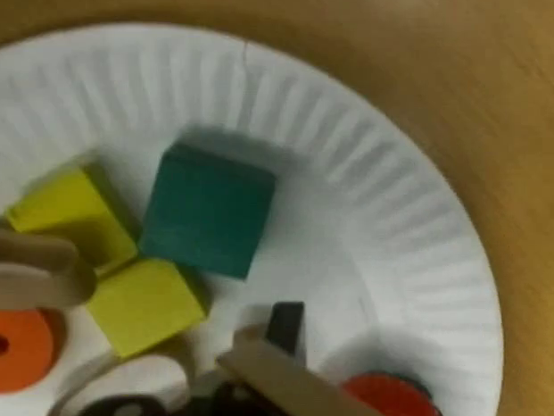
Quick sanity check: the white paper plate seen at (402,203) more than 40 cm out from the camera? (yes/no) No
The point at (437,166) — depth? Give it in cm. 22.0 cm
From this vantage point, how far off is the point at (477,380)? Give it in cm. 22.7 cm
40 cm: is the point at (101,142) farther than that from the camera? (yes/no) No
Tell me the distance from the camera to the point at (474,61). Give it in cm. 21.2 cm
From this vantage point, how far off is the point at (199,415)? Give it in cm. 11.3 cm
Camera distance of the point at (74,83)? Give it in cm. 20.6 cm
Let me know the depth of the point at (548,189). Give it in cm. 22.0 cm
